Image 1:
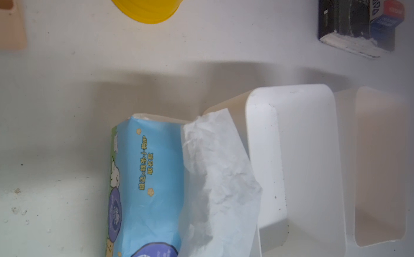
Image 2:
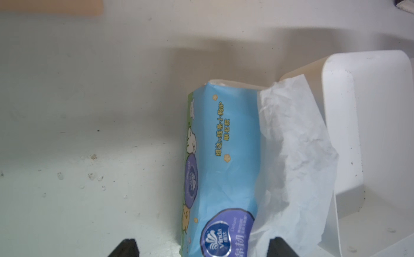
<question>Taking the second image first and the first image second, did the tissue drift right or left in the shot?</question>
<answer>Left.</answer>
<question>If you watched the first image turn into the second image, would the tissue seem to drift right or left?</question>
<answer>Right.</answer>
